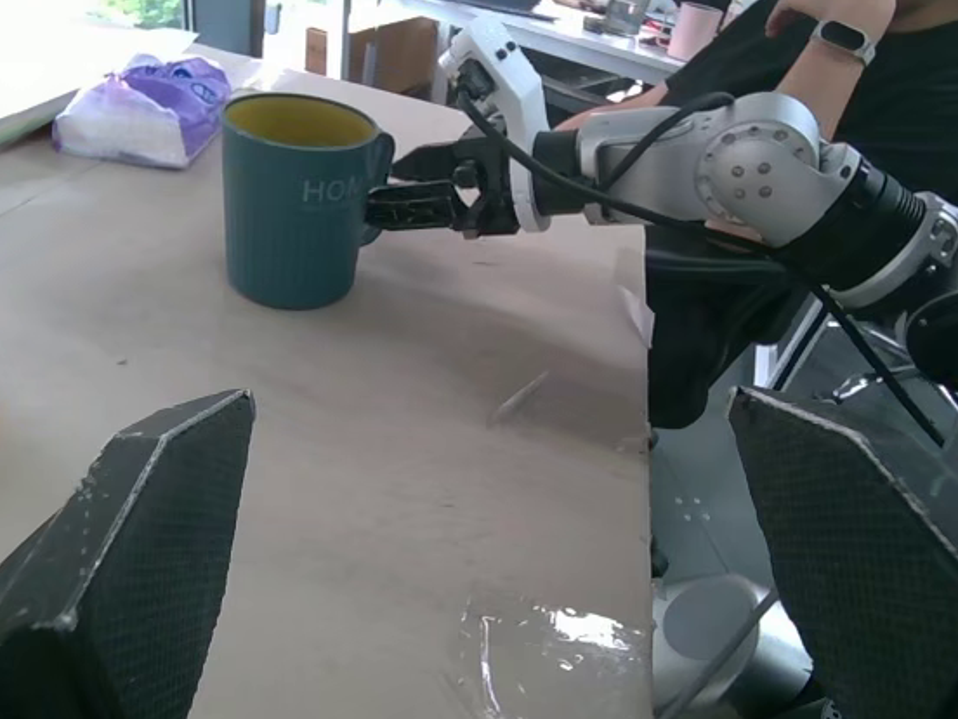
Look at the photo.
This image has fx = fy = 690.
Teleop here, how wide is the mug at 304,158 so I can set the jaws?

7.3cm

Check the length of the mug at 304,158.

12.0cm

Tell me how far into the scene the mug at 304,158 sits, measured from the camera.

33.0cm

